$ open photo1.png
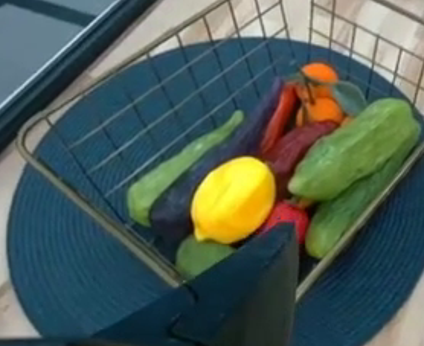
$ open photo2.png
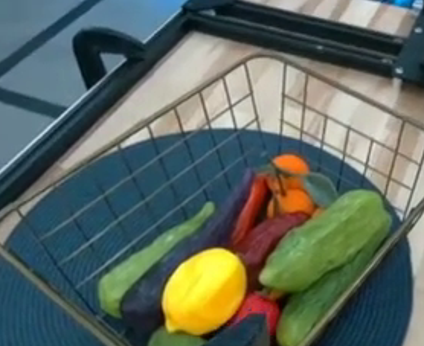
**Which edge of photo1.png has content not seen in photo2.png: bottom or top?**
bottom

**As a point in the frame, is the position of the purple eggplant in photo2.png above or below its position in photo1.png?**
below

